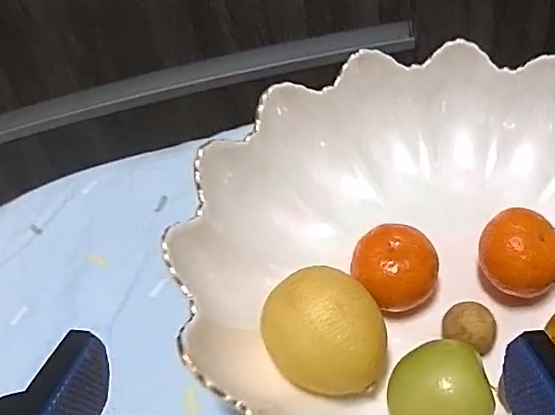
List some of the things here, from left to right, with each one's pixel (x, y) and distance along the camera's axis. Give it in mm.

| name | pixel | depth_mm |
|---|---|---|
| yellow lemon | [320, 328] | 240 |
| small brown longan | [472, 323] | 258 |

